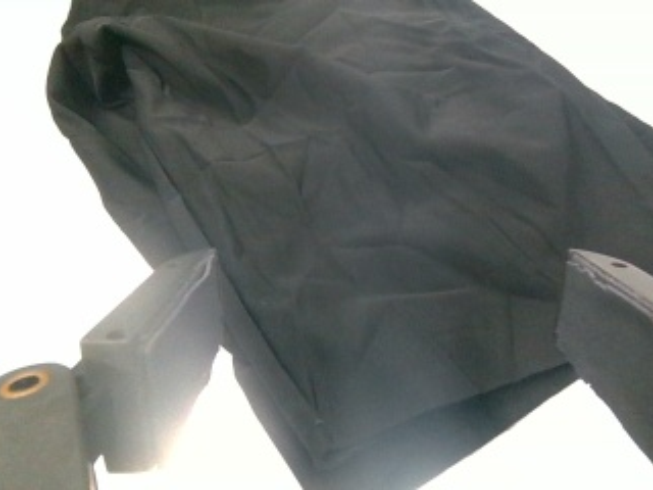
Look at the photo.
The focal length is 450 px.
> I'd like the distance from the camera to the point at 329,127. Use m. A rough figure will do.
About 0.19 metres.
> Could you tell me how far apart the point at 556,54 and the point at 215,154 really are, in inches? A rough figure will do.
Around 7 inches, point to point.
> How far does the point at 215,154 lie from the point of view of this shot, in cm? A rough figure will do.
Approximately 19 centimetres.
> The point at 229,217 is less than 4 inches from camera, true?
nope
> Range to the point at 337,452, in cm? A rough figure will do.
The camera is 11 centimetres from the point at 337,452.
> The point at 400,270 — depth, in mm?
The point at 400,270 sits about 147 millimetres away.
